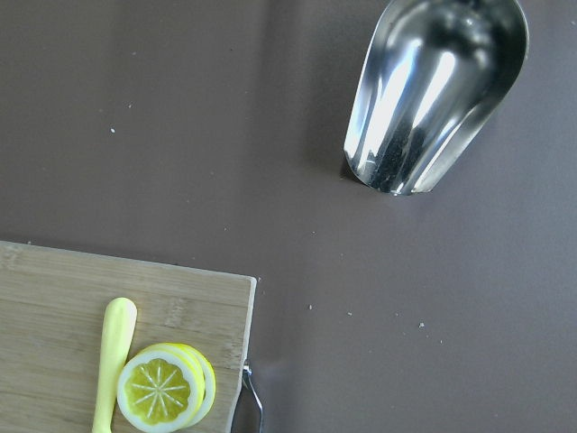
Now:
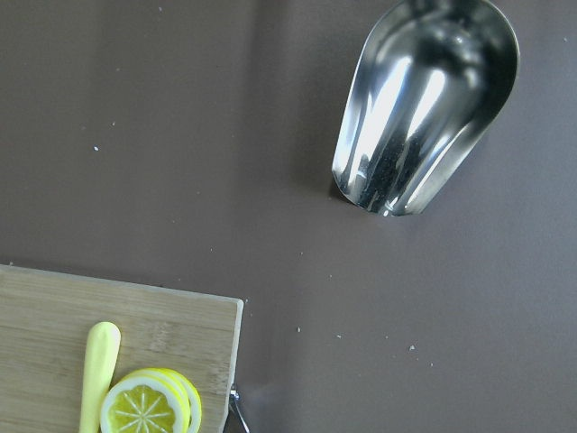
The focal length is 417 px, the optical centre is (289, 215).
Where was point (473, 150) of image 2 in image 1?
[483, 129]
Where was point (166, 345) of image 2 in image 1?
[181, 320]
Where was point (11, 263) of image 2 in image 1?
[29, 242]
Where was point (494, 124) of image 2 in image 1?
[502, 105]
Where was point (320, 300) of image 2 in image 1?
[331, 278]
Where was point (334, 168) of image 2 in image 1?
[345, 148]
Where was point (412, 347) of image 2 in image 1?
[422, 325]
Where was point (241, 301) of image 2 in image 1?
[254, 279]
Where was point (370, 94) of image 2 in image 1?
[381, 77]
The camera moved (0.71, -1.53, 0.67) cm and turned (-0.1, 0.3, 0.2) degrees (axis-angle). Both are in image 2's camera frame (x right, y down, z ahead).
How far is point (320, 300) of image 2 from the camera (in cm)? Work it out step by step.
In image 1: (331, 278)
Lens distortion: small
Corrected for the turn = (331, 278) rotated by (0.1, -0.3, -0.2) degrees = (329, 277)
Disparity in y = 277 - 300 = -23 px
Pixels from centre = 277 - 215 = 62 px
Depth = (focal length * move down - pixels from centre * move ahead) / disparity = (417 * (-1.53) - 62 * 0.67) / (-23) = (-638.01 - 41.54) / (-23) = -679.55 / (-23) = 29.5 cm
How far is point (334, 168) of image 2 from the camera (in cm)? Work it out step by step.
In image 1: (345, 148)
Lens distortion: small
Corrected for the turn = (345, 148) rotated by (0.1, -0.3, -0.2) degrees = (343, 147)
Disparity in y = 147 - 168 = -21 px
Pixels from centre = 147 - 215 = -68 px
Depth = (focal length * move down - pixels from centre * move ahead) / disparity = (417 * (-1.53) - (-68) * 0.67) / (-21) = (-638.01 - (-45.56)) / (-21) = -592.45 / (-21) = 28.2 cm
